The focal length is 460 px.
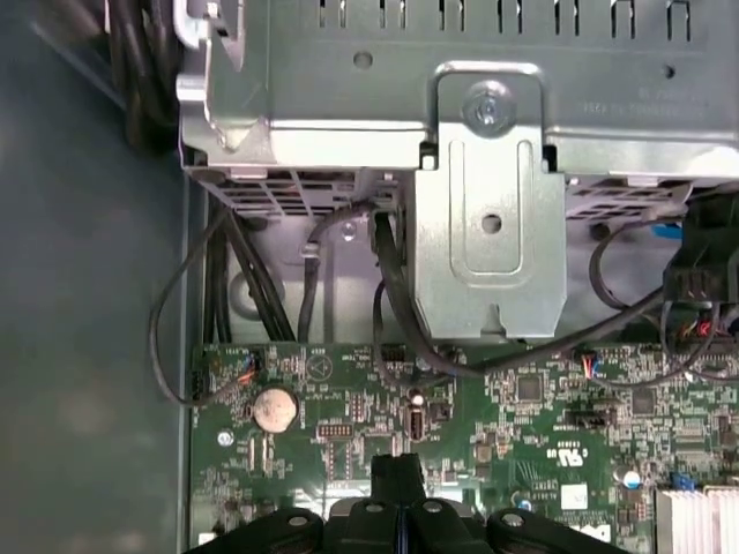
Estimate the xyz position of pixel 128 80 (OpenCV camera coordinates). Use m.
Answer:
(-0.070, -0.059, 0.132)

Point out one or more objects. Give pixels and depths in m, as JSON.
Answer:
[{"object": "metal drive cage", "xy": [491, 173], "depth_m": 0.145}]

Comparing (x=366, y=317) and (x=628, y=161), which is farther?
(x=366, y=317)

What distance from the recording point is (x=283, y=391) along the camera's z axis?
8.39 inches

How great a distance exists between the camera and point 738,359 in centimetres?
23.0

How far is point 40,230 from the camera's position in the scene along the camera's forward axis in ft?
0.377

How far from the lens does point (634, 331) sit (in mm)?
238

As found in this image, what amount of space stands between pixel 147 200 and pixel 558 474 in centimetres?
22.4

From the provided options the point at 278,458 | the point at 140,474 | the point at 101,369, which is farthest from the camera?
the point at 278,458

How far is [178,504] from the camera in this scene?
207 mm

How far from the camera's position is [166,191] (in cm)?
19.2

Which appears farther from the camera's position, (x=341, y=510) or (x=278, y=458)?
(x=278, y=458)

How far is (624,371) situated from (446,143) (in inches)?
6.27

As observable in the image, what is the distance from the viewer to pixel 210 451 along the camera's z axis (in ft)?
0.710

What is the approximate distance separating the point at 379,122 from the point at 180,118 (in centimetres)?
6.2

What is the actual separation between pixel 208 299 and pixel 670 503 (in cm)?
24.7

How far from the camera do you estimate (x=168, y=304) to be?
0.195 meters

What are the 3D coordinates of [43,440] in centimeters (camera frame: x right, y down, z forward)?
(-8.2, 4.0, 11.4)
